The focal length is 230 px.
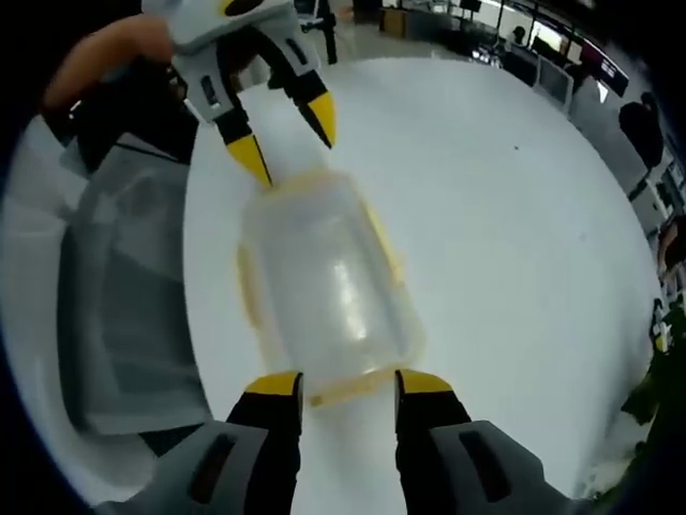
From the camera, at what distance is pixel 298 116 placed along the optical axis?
34.9 cm

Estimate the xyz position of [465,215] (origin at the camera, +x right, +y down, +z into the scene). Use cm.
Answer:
(14.8, -6.0, 25.0)

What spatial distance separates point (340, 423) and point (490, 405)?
157 millimetres

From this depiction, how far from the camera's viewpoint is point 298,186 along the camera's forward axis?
27.9 cm

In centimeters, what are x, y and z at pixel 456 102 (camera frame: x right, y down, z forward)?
(23.8, -35.0, 35.9)

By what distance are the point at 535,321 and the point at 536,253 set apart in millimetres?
92

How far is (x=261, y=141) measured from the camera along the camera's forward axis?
0.33 metres

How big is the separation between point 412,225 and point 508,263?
0.13 m

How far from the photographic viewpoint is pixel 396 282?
0.23 m

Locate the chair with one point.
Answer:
(117, 310)

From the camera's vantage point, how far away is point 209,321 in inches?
8.72

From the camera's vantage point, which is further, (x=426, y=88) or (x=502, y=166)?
(x=426, y=88)

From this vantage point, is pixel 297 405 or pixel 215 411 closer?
pixel 297 405

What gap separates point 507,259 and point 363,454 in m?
0.27

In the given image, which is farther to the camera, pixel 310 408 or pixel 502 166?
pixel 502 166

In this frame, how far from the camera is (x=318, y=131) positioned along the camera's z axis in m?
0.16

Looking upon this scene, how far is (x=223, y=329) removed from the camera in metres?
0.22

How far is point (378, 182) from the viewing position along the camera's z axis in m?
0.27
